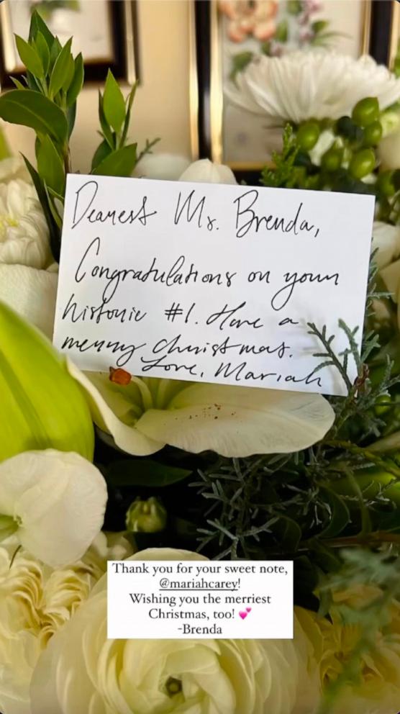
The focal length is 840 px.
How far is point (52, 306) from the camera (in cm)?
26.2
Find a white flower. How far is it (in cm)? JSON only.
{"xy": [203, 416], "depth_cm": 24.6}
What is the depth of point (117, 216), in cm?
25.3
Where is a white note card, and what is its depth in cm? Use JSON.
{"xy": [211, 280], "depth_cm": 25.4}
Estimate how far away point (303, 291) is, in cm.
25.2
